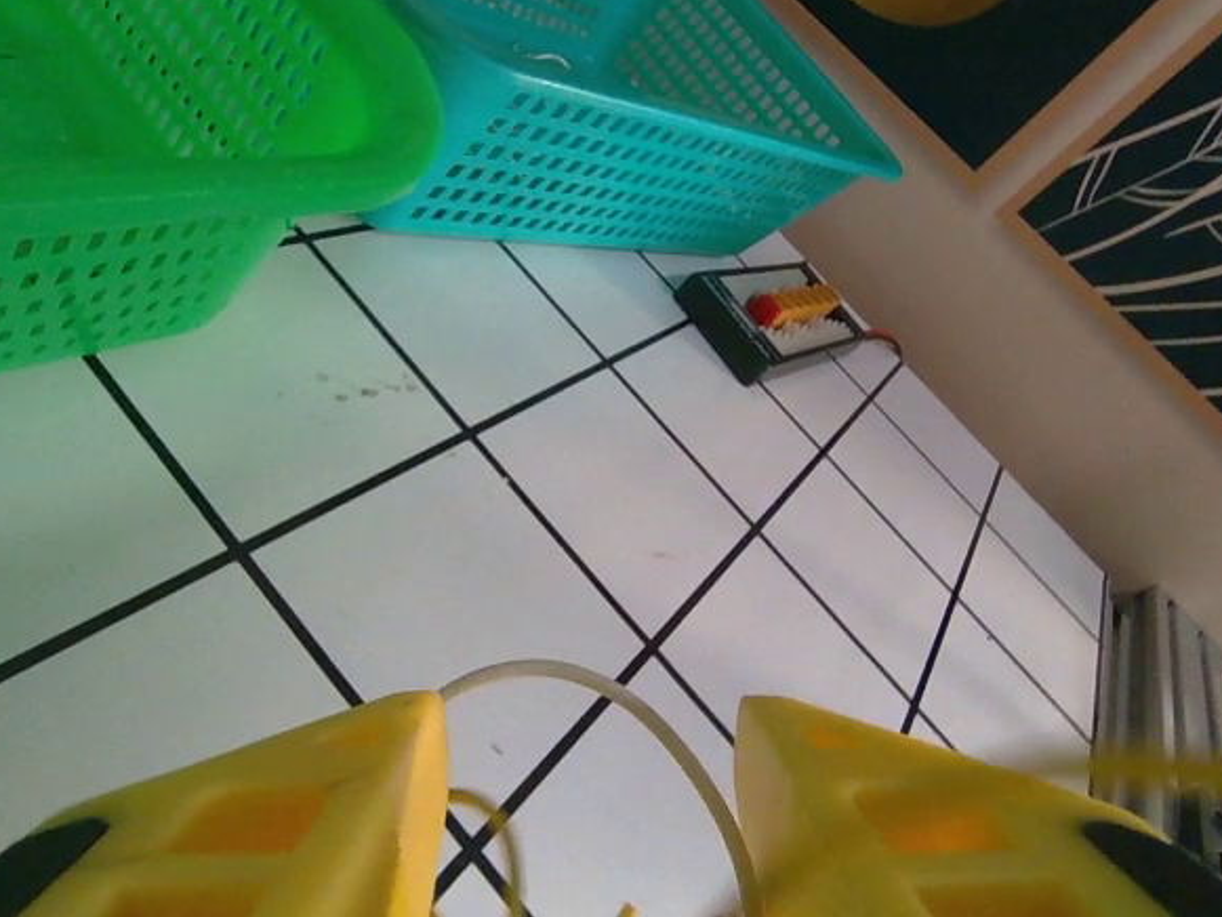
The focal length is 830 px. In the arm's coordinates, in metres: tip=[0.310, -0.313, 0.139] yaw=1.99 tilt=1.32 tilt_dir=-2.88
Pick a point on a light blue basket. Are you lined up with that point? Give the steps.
Light blue basket: at (634, 108)
Spot straight below the gripper: below the image
Offset right in the image: about 0.031 m
Offset up in the image: about 0.253 m
Image right, in the arm's axes = (cos(yaw), sin(yaw)) = (cos(1.99), sin(1.99)) = (-0.407, 0.913)
Image up, in the arm's axes = (-sin(yaw), cos(yaw)) = (-0.913, -0.407)
Move = offset right * image right + offset up * image up = 0.031 * (-0.407, 0.913) + 0.253 * (-0.913, -0.407) = (-0.244, -0.075) m
Goal = tip + move = (0.310, -0.313) + (-0.244, -0.075) = (0.066, -0.388) m
Distance to move = sqrt((-0.244)^2 + (-0.075)^2) = 0.255 m
Lined up (within 0.02 m)? 0.255 >= 0.02, so no
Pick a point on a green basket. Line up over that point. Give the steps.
Green basket: at (139, 93)
Spot straight below the gripper: below the image
Offset right in the image: about -0.119 m
Offset up in the image: about 0.240 m
Image right, in the arm's axes = (cos(yaw), sin(yaw)) = (cos(1.99), sin(1.99)) = (-0.407, 0.913)
Image up, in the arm's axes = (-sin(yaw), cos(yaw)) = (-0.913, -0.407)
Move = offset right * image right + offset up * image up = -0.119 * (-0.407, 0.913) + 0.240 * (-0.913, -0.407) = (-0.171, -0.206) m
Goal = tip + move = (0.310, -0.313) + (-0.171, -0.206) = (0.139, -0.519) m
Distance to move = sqrt((-0.171)^2 + (-0.206)^2) = 0.268 m
Lined up to begin with (within 0.02 m)? 0.268 >= 0.02, so no
